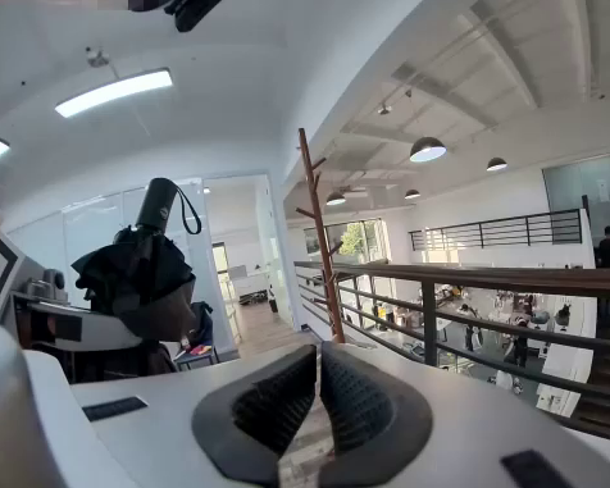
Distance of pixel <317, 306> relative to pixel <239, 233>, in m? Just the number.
2.972
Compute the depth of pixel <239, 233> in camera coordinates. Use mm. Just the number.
4785
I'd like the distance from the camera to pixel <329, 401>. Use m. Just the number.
0.087
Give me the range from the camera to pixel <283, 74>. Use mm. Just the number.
1926
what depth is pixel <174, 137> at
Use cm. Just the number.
243.7
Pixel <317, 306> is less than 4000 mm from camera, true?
Yes.
